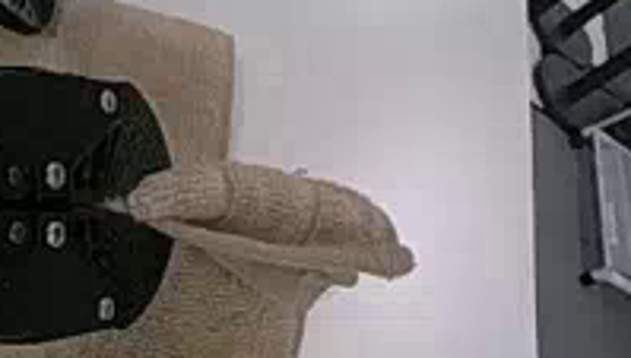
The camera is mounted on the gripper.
<question>Range to the point at [565, 188]?
(A) 13.5 feet (B) 27.4 feet (C) 6.6 feet (D) 3.3 feet</question>
<answer>(C)</answer>
<question>I'd like the distance from the camera to the point at [588, 261].
(A) 9.8 feet (B) 15.1 feet (C) 6.3 feet</question>
<answer>(C)</answer>
<question>Which is the far one, the point at [616, 140] or the point at [185, 308]?
(A) the point at [616, 140] (B) the point at [185, 308]</question>
<answer>(A)</answer>
<question>Who's closer to the camera, the point at [448, 159] or the point at [604, 68]?
(A) the point at [448, 159] (B) the point at [604, 68]</question>
<answer>(A)</answer>
<question>Is the point at [429, 267] less than 3 feet away from where the picture was taken?
(A) No (B) Yes</question>
<answer>(B)</answer>
